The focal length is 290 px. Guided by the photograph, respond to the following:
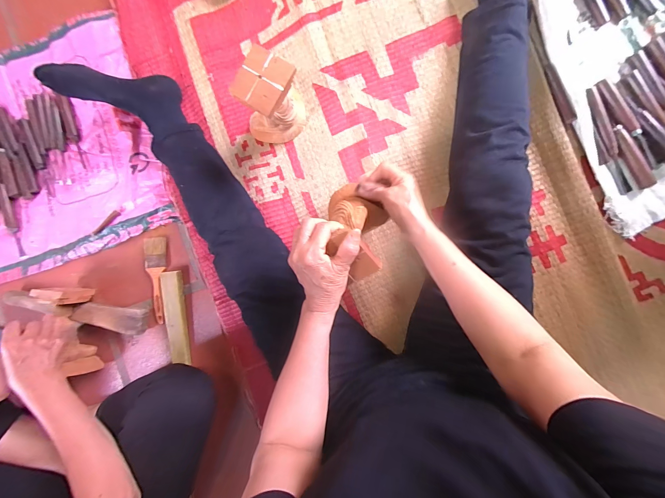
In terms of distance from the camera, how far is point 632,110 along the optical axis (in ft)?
1.586

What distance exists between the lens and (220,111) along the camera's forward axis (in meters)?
0.577

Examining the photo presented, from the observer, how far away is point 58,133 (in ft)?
1.983

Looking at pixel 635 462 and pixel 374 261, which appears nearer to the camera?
pixel 635 462

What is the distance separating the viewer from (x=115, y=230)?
59.6 cm

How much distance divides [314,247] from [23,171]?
705mm

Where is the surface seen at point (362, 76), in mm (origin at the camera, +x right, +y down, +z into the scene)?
(58, -329, 552)

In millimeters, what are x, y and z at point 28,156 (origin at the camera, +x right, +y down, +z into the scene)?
(-639, -195, 608)

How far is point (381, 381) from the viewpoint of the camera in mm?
410

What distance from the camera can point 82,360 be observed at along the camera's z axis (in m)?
0.575

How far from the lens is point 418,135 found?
21.45 inches

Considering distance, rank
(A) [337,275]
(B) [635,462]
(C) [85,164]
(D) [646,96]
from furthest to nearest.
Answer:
(C) [85,164]
(D) [646,96]
(A) [337,275]
(B) [635,462]

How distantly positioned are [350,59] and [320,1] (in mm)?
126

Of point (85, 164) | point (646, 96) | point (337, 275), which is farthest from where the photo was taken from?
point (85, 164)

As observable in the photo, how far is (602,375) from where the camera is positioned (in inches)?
20.34

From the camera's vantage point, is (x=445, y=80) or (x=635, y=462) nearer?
(x=635, y=462)

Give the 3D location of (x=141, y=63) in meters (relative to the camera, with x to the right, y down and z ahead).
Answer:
(-0.387, -0.376, 0.588)

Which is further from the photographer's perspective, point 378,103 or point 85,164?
point 85,164

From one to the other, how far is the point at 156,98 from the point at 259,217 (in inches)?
11.62

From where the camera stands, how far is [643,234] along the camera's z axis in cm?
50.6

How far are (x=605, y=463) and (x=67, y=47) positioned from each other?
99.5 cm

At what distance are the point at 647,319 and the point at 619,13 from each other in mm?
521

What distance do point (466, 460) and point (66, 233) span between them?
30.87 inches
